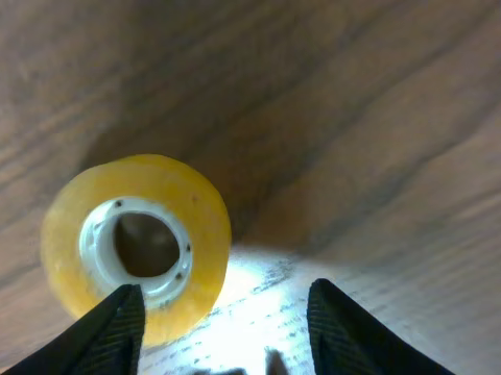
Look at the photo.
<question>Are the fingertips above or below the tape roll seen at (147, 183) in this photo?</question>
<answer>The fingertips appear below the tape roll seen at (147, 183) in the photo.</answer>
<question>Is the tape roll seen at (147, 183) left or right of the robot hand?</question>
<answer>Left.</answer>
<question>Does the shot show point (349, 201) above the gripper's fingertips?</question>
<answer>Yes.</answer>
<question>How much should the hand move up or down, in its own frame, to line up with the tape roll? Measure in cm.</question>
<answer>Looks like 3.3cm up.</answer>
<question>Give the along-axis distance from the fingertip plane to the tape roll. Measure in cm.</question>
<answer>1.3cm or so.</answer>
